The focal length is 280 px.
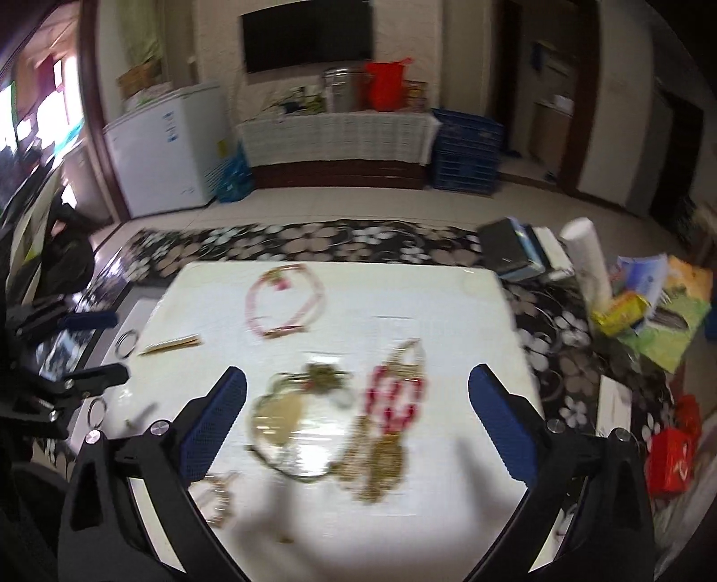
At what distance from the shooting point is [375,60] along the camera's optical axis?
1.319 m

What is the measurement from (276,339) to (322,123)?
1523mm

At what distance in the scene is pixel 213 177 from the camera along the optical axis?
1584 mm

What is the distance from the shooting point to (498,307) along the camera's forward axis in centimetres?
21.9

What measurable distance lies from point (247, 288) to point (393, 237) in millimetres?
292

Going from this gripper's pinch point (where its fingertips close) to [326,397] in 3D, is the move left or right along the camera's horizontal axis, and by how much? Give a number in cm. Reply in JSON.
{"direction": "left", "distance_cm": 1.9}

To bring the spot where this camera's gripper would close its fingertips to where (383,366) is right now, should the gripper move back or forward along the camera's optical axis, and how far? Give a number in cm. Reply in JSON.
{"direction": "forward", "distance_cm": 5.4}

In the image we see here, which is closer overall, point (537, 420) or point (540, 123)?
point (537, 420)

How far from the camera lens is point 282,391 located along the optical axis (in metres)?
0.168

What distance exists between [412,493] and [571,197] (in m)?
2.696

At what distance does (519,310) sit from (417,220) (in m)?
1.084

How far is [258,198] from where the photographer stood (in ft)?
5.220

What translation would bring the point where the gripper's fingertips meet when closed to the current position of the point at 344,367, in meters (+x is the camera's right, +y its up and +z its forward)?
(-0.008, -0.014, 0.055)

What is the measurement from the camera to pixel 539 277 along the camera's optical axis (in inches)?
14.09

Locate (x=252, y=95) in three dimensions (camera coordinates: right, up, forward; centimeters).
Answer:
(-73.9, 144.9, 152.2)

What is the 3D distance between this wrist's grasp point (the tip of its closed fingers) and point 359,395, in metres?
0.049

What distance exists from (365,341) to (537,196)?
2.182 meters

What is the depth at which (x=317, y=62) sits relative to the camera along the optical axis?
1327 mm

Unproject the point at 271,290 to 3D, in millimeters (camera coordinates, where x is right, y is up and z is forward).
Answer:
(-74, 3, 241)

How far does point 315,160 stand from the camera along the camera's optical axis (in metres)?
1.534

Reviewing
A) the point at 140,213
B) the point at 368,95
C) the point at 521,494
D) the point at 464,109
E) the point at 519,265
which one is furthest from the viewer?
the point at 140,213

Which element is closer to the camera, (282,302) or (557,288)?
(282,302)

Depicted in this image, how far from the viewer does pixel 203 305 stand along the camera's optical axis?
0.754 ft

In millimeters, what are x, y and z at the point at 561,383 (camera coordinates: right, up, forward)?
(249, -108, 250)

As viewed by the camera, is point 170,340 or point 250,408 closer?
point 250,408

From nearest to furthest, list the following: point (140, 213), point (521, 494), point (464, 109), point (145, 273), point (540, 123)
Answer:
point (521, 494) < point (145, 273) < point (464, 109) < point (140, 213) < point (540, 123)
